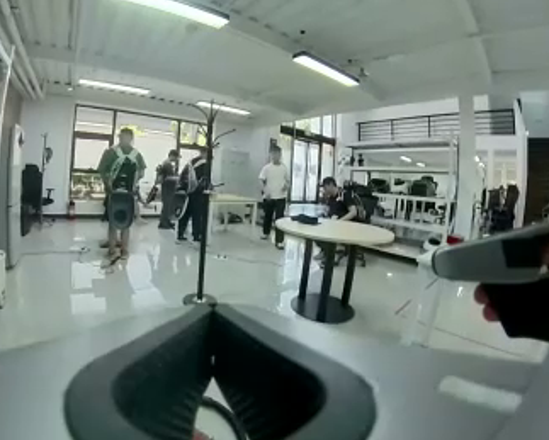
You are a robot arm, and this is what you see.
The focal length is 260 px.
I'm trying to tell which is farther from the camera, the surface at (289, 34) or the surface at (147, 310).
Answer: the surface at (289, 34)
From this vantage point, how far off is the surface at (45, 267) in m?
Answer: 1.98 meters
What's the as-the-crow-flies distance from the surface at (147, 310) to the surface at (12, 128) in m?
Answer: 2.11 meters
For this image, determine the depth of the surface at (143, 311). In m, please.
Answer: 1.76 meters
At what distance from the camera does the surface at (99, 303) appear in m?
Answer: 1.71 meters
What's the range from the camera to the surface at (12, 128) in m?
Answer: 1.50 meters
